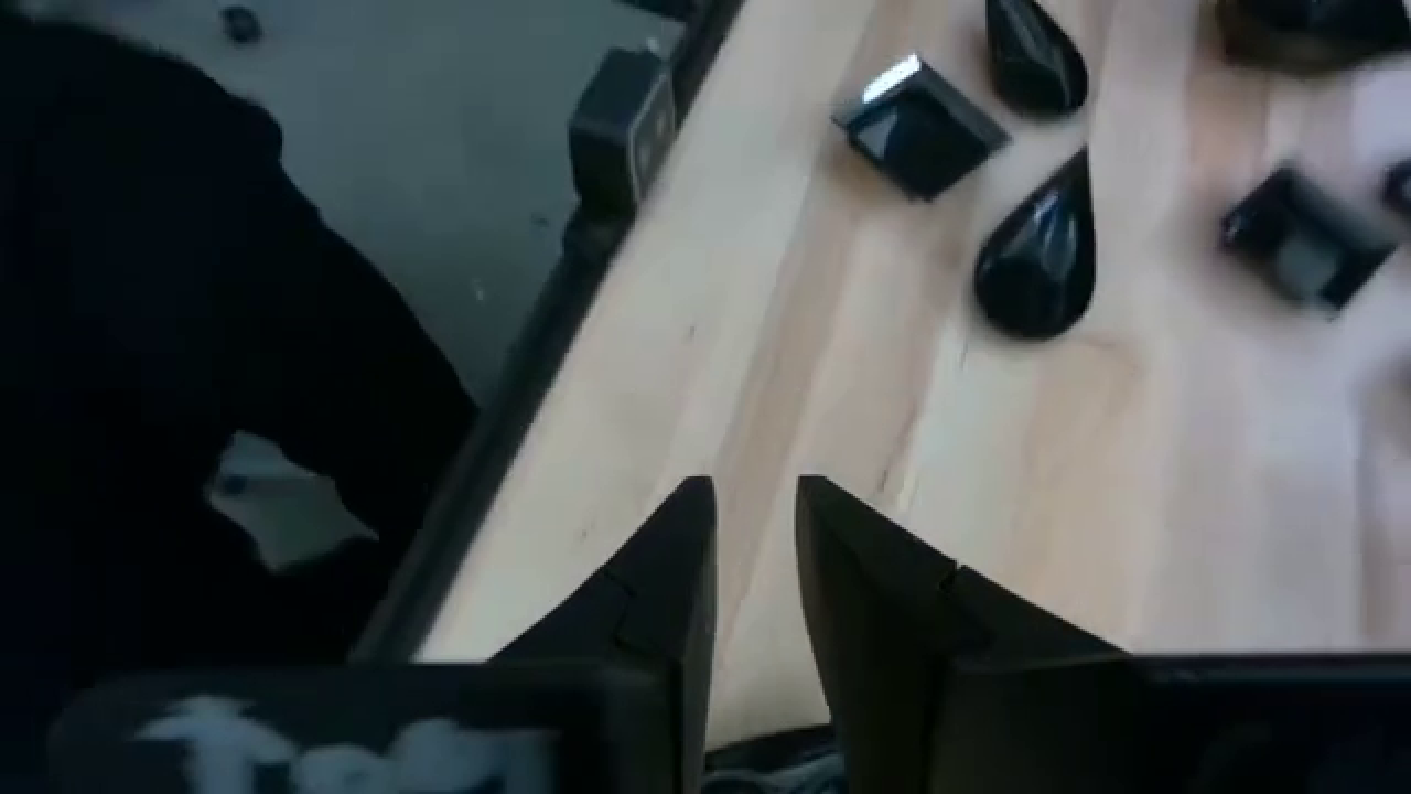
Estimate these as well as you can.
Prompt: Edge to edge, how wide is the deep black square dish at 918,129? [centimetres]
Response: approximately 6.2 cm

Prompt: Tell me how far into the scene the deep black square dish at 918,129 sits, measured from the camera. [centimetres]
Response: approximately 33.0 cm

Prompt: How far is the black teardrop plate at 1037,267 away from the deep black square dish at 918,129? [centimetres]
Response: approximately 8.6 cm

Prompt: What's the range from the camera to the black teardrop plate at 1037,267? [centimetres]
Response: approximately 30.1 cm

